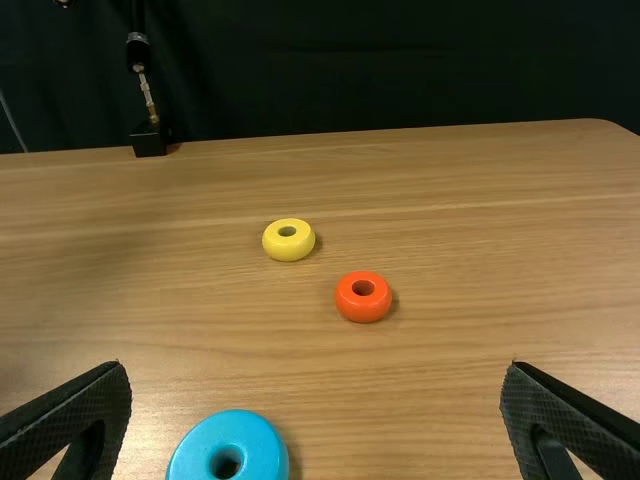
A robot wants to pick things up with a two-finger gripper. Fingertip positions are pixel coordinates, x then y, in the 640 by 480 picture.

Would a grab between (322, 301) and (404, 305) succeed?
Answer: Yes

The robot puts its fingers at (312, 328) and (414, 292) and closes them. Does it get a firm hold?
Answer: Yes

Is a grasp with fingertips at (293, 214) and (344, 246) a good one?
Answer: No

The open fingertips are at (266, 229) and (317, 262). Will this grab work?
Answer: Yes

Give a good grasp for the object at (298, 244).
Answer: [[251, 250], [326, 241]]

